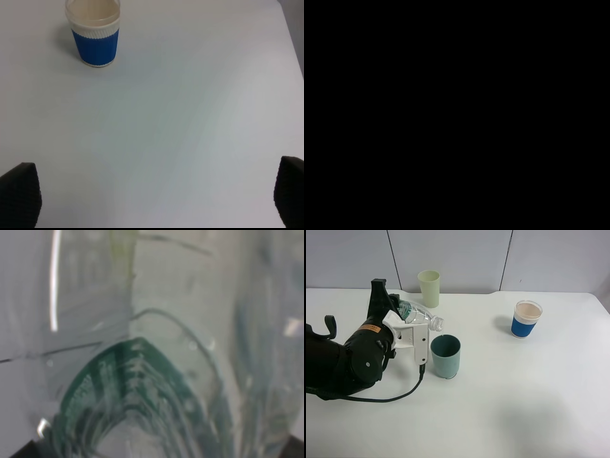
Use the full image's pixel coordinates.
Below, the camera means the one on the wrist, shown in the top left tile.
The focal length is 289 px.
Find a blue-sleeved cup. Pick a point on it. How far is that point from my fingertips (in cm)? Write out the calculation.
Where the fingertips would meet: at (158, 186), depth ≈ 12.0 cm
Blue-sleeved cup: at (93, 32), depth ≈ 31.9 cm
Ahead = object depth − fingertip depth = 31.9 − 12.0 = 19.9 cm
Right of the fingertips ≈ -6.7 cm
Down from the fingertips ≈ -12.0 cm
Straight-line distance = √(ahead² + right² + down²) = √(19.9² + (-6.7)² + (-12.0)²) = 24.2 cm
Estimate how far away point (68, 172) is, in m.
0.28
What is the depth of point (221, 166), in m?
0.31
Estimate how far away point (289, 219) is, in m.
0.11
